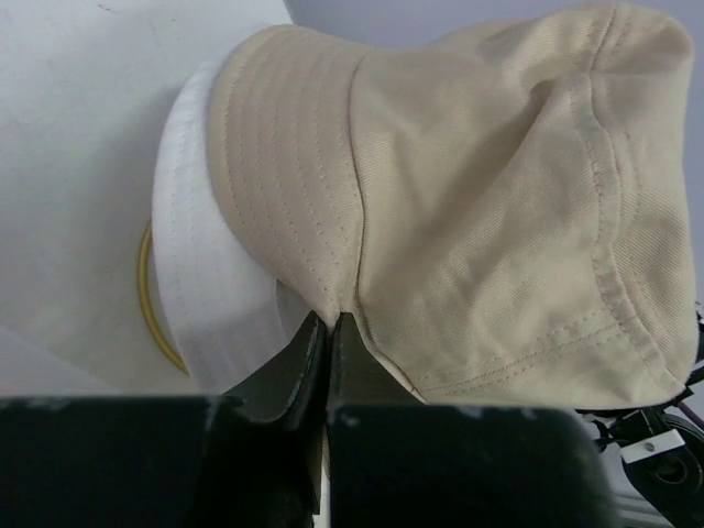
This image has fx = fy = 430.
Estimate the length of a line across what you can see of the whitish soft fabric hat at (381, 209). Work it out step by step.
Real size ≈ 17.4 cm
Endpoints: (154, 213), (685, 205)
Size in the image = √((685 − 154)² + (213 − 205)²) = 531 px
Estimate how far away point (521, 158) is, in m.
0.145
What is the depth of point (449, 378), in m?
0.146
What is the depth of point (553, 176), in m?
0.140
